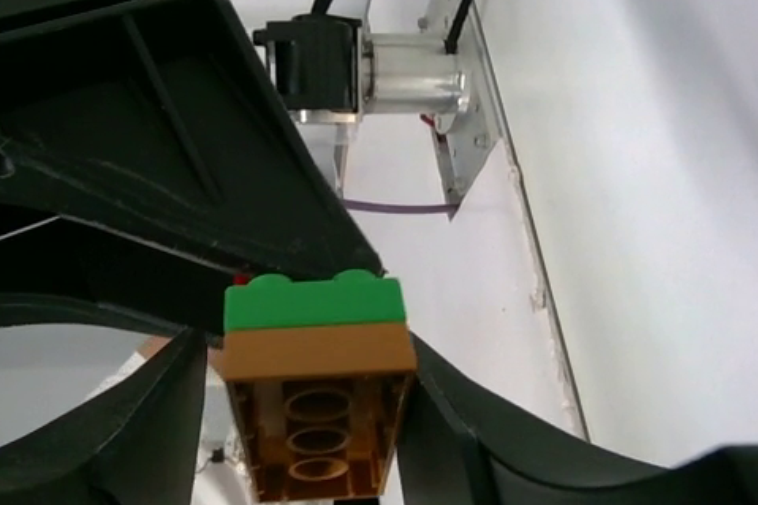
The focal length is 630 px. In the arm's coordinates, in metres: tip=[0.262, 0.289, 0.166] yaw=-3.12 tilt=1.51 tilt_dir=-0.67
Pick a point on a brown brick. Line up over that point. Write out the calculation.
Brown brick: pixel (317, 393)
Spot straight below the gripper: right of the image
Error right in the image ≈ 0.036 m (as if seen from straight overhead; perspective puts the point's pixel left of the landing spot)
Error up in the image ≈ 0.001 m
Image right, in the arm's axes = (cos(yaw), sin(yaw)) = (cos(-3.12), sin(-3.12)) = (-1.000, -0.022)
Image up, in the arm's axes = (-sin(yaw), cos(yaw)) = (0.022, -1.000)
Move = error right * image right + error up * image up = 0.036 * (-1.000, -0.022) + 0.001 * (0.022, -1.000) = (-0.036, -0.002) m
New position = tip + move = (0.262, 0.289) + (-0.036, -0.002) = (0.226, 0.287) m
Distance to move = sqrt((-0.036)^2 + (-0.002)^2) = 0.036 m
Lined up already (within 0.02 m)? 0.036 >= 0.02, so no
